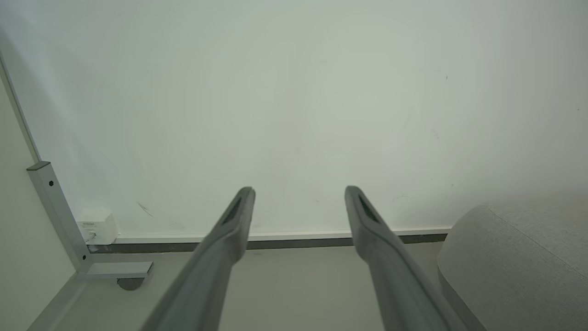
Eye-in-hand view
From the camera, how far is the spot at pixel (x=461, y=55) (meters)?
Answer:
0.587 m
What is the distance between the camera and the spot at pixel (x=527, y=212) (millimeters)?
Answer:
468 mm
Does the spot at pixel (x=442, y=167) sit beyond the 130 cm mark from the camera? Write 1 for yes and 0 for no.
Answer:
0
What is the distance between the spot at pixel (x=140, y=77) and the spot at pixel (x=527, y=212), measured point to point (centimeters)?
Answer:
95.2 cm
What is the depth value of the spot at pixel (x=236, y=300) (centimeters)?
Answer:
62.1 cm
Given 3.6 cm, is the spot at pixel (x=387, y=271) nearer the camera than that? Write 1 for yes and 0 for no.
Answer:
0
